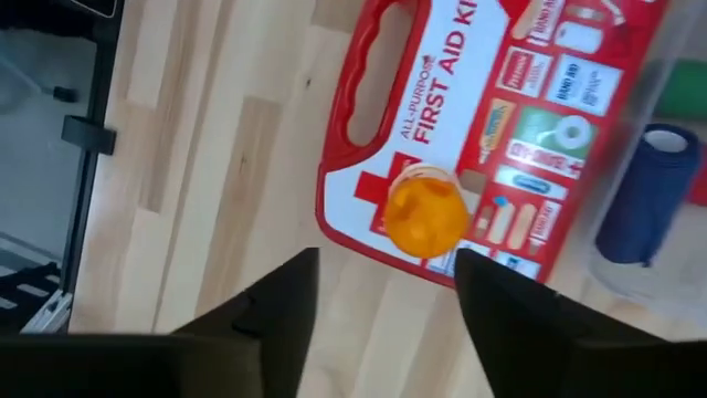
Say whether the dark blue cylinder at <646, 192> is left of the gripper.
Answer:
Nope.
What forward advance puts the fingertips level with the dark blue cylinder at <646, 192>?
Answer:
Approx. 10.9 centimeters.
